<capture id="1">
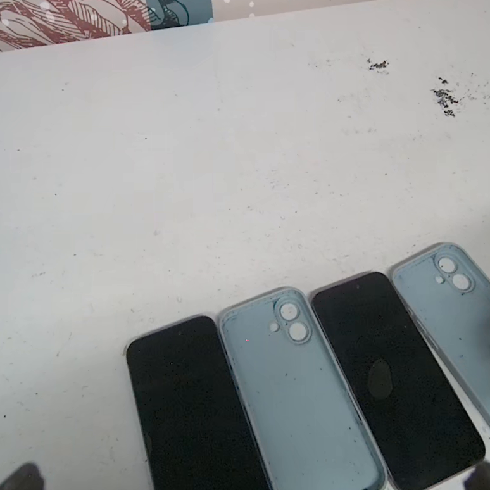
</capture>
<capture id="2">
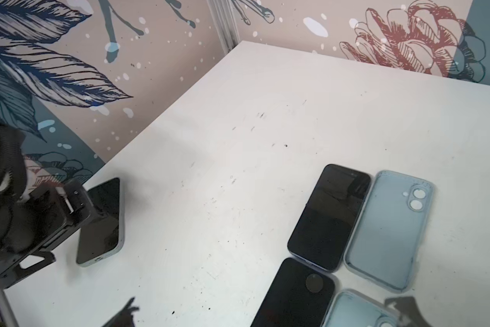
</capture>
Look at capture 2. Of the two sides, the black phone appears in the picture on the left.
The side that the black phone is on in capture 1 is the right.
